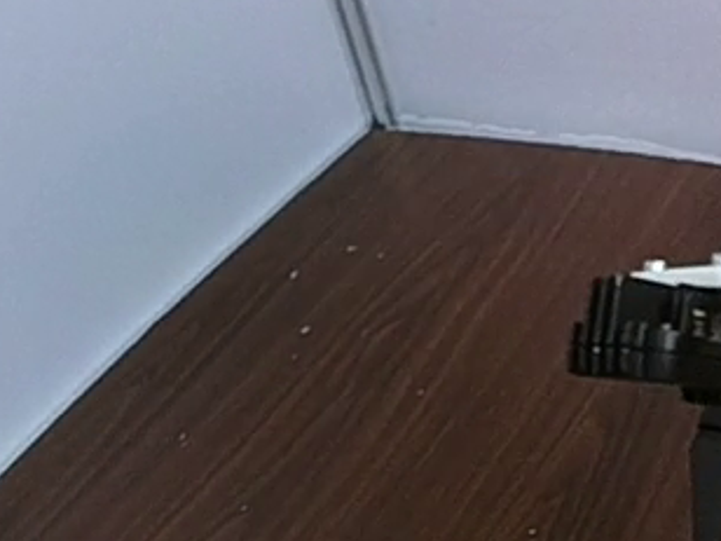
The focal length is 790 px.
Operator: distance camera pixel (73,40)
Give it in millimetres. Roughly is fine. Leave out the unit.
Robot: 651
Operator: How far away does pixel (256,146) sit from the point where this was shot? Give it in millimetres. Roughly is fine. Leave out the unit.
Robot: 838
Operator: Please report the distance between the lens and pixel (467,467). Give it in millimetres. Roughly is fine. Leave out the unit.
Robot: 490
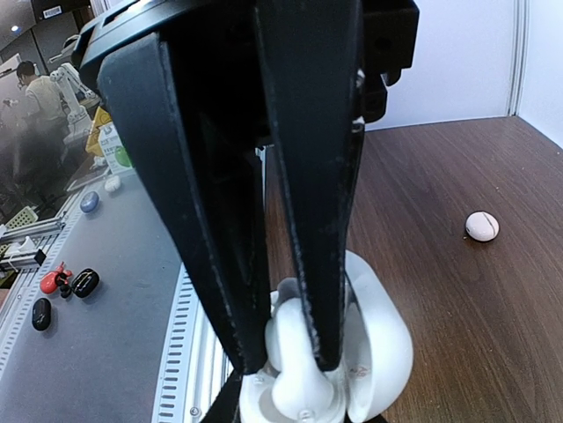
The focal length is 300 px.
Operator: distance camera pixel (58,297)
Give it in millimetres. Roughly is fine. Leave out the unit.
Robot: 411
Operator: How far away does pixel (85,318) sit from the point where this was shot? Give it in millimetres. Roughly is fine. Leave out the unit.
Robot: 369
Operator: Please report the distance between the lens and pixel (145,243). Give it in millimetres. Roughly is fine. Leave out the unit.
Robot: 485
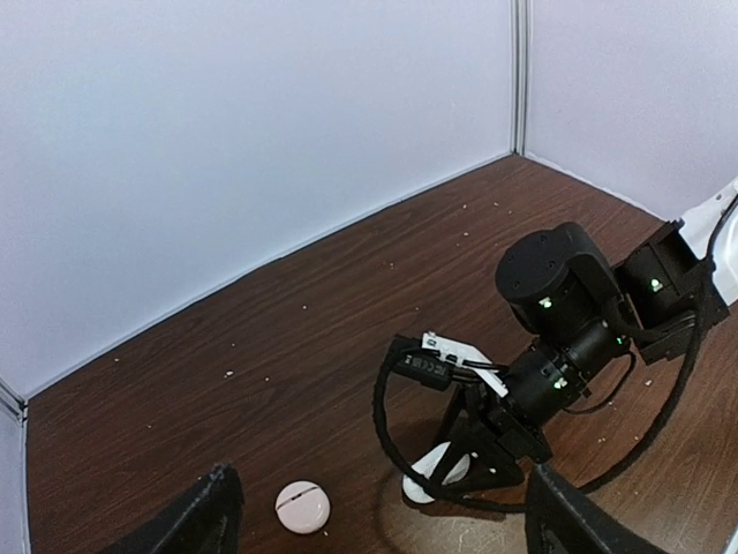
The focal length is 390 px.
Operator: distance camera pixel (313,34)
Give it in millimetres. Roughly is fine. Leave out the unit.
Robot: 492
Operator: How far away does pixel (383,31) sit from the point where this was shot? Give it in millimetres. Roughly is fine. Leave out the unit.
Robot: 548
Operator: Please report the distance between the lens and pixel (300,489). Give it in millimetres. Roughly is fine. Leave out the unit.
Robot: 322
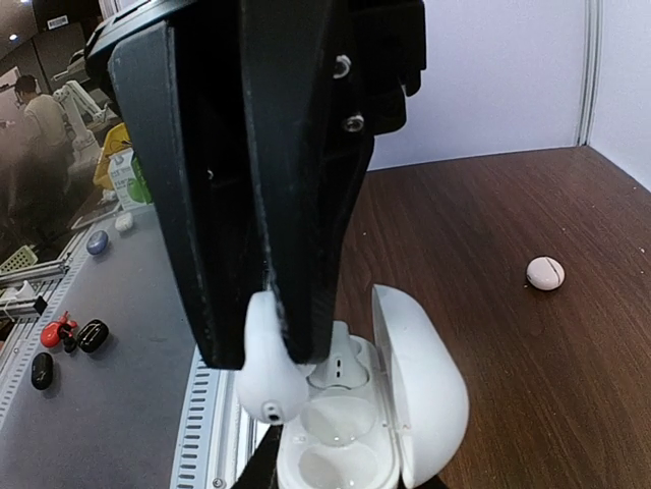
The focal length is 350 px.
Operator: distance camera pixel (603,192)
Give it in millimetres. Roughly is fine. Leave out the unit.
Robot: 507
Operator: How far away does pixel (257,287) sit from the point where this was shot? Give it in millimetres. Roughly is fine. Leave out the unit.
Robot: 83
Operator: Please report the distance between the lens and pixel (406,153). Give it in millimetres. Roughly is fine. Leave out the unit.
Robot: 710
